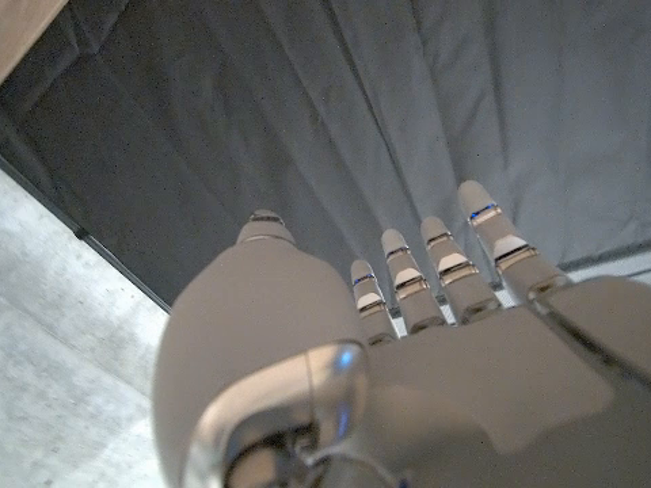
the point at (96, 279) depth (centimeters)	88.8
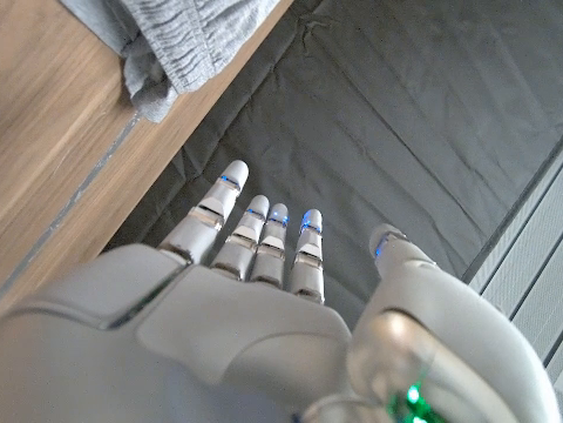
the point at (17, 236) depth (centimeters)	25.9
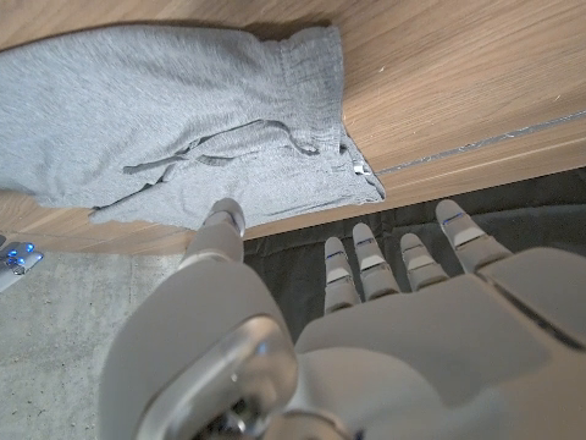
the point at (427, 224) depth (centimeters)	62.4
